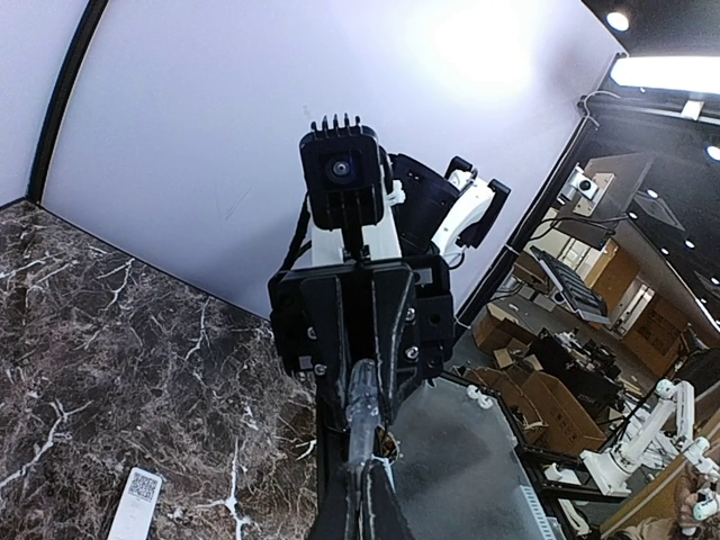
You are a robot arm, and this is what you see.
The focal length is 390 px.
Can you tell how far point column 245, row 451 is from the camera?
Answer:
approximately 45.3 cm
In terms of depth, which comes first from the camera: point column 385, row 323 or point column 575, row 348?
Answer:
point column 385, row 323
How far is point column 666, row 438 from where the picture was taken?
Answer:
approximately 325.4 cm
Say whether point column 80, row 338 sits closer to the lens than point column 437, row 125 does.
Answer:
yes
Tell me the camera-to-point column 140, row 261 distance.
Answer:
approximately 67.7 cm
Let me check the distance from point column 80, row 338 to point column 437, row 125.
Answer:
approximately 70.3 cm
